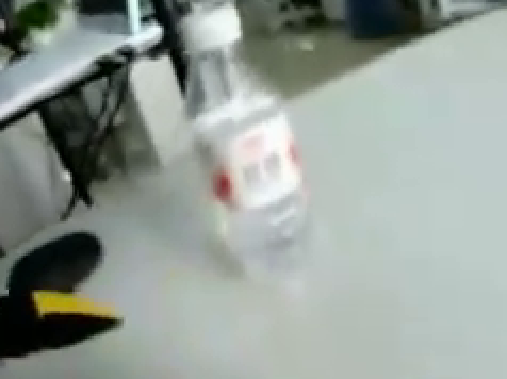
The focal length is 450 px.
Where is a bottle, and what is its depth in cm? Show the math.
Pixel: (243, 133)
Edges: (199, 150), (287, 127)
Size in the image = √((287 − 199)² + (150 − 127)²) = 91 px
True size ≈ 5.2 cm
Distance from the camera = focal length × true size / size in the image = 450 × 5.2 / 91 = 25.7 cm
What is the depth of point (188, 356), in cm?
26.0
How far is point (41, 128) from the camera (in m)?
1.47
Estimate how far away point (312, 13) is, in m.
4.03
